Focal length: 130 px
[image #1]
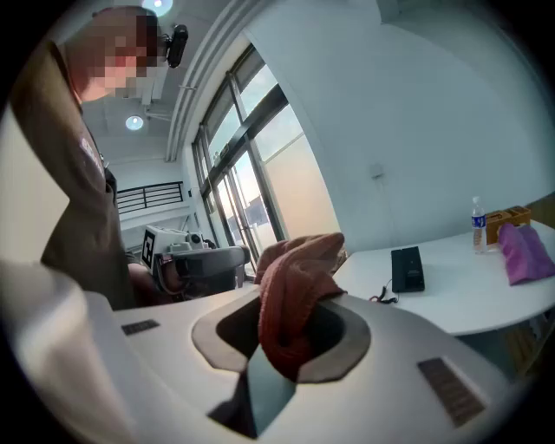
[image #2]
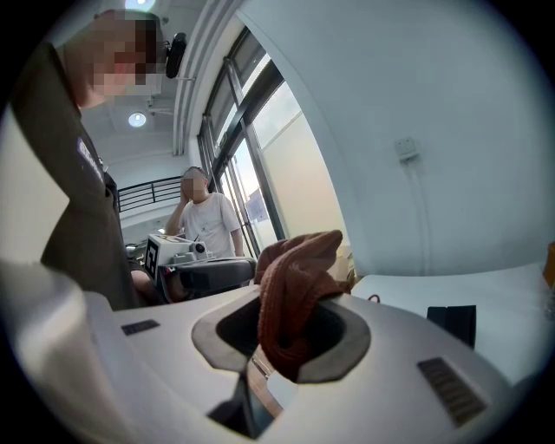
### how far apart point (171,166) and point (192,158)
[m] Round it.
1.3

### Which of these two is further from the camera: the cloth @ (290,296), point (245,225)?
point (245,225)

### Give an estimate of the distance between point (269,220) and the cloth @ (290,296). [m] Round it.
1.6

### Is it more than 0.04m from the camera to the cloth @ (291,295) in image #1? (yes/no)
yes

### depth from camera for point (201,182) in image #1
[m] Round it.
3.4

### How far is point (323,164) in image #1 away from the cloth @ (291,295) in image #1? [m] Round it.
1.0

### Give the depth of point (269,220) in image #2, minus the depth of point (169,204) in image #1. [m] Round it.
-1.9

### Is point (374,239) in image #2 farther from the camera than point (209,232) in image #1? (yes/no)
no

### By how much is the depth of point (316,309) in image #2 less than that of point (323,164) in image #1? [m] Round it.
0.8

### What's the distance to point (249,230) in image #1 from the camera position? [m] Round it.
2.2

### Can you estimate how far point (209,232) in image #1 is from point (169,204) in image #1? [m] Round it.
1.9

